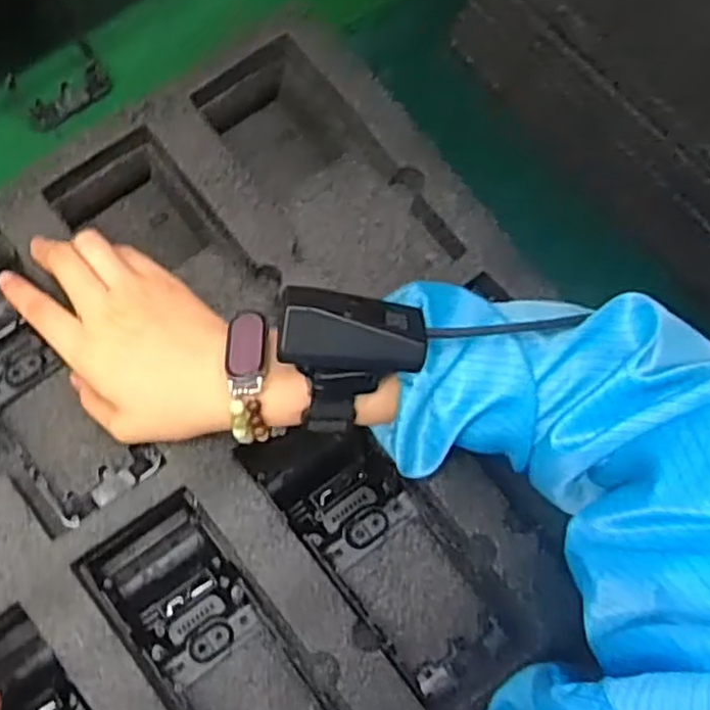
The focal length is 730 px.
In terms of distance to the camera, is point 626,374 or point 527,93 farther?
point 527,93

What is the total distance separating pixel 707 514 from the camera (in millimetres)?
310

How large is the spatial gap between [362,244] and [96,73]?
0.854 ft

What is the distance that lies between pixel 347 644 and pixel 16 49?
529mm

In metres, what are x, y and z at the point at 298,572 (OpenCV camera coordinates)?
(-0.035, 0.127, 0.410)

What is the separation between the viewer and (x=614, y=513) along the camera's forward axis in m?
0.35

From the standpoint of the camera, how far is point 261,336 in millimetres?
378

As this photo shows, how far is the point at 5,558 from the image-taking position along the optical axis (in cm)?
37.8

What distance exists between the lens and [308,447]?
0.50m

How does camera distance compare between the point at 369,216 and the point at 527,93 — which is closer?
the point at 369,216

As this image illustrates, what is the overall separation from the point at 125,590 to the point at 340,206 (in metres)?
0.29

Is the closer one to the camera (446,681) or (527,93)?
(446,681)

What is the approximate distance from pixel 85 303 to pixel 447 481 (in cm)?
23.4

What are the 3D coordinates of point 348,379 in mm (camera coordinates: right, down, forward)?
(-7, 14, 367)

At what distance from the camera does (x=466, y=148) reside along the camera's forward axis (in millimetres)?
610

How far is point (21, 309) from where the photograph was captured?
39.7cm

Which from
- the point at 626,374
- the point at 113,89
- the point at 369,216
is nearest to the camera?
the point at 626,374

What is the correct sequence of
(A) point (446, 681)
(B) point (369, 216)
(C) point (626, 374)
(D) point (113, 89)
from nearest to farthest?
(C) point (626, 374)
(A) point (446, 681)
(B) point (369, 216)
(D) point (113, 89)

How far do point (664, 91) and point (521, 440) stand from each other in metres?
0.27

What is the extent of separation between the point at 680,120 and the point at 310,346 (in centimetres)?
32.3

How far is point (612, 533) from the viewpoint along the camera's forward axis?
346 millimetres

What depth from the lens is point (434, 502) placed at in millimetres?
444

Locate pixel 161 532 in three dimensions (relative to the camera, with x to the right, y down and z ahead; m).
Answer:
(-0.132, 0.121, 0.465)
